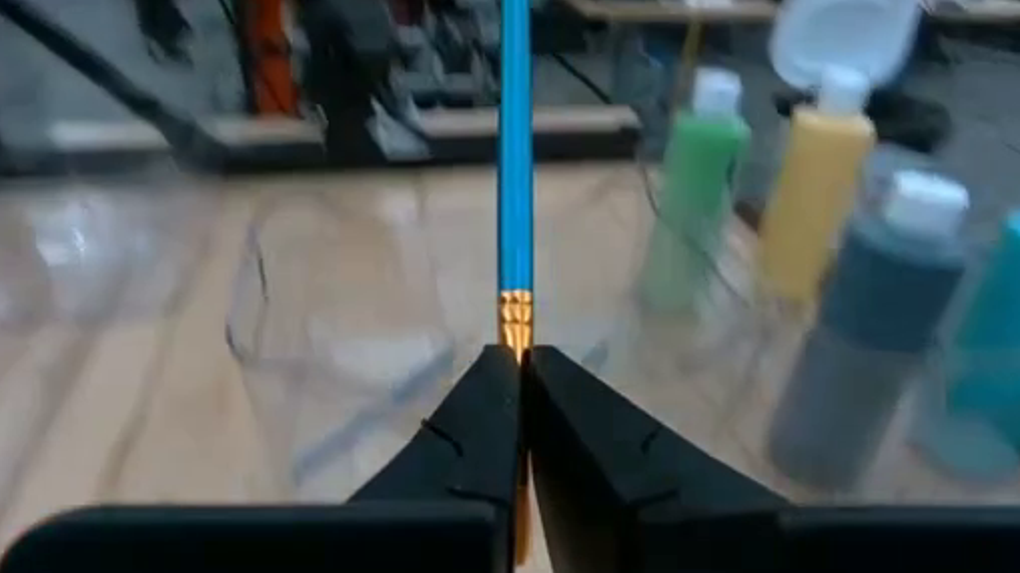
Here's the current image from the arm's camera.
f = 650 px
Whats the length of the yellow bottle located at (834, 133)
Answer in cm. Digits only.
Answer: 16.6
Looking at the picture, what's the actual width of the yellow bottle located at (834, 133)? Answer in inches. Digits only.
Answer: 2.0
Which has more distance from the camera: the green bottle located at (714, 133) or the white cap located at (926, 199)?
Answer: green bottle
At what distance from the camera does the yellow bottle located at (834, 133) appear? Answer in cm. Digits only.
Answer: 42.1
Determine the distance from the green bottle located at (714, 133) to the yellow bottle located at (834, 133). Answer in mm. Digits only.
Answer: 86
